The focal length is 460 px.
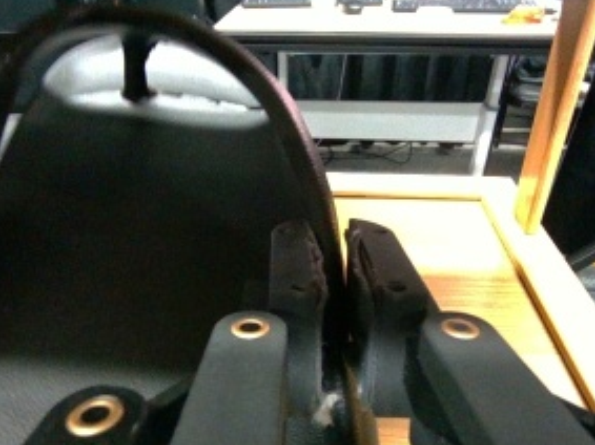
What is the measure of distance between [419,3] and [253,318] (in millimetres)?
1421

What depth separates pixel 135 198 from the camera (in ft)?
0.582

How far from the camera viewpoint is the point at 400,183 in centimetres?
25.2

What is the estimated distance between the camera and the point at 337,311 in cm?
9.4

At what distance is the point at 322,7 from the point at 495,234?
1.155 metres

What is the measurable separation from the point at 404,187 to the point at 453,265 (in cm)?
6.6

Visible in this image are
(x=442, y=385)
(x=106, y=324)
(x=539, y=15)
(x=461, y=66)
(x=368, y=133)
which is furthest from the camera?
(x=461, y=66)

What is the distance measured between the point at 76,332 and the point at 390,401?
0.350 feet

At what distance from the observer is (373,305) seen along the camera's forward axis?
0.079 metres

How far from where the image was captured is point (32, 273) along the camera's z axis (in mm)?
161

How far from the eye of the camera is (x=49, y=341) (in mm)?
139

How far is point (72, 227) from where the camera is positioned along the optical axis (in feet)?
0.562

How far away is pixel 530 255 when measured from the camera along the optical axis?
0.649 ft

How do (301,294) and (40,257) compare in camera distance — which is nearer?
(301,294)

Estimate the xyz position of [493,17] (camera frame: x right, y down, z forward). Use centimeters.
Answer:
(49.4, -51.8, 116.4)

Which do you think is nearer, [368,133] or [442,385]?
[442,385]

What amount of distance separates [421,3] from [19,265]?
137.3cm

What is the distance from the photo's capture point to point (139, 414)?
5.8cm

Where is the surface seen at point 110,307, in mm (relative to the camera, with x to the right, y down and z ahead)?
(-64, 29, 153)

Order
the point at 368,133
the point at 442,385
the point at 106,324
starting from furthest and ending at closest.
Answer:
the point at 368,133 → the point at 106,324 → the point at 442,385

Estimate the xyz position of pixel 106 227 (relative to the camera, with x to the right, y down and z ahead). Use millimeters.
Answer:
(-73, 2, 172)

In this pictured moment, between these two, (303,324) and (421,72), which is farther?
(421,72)
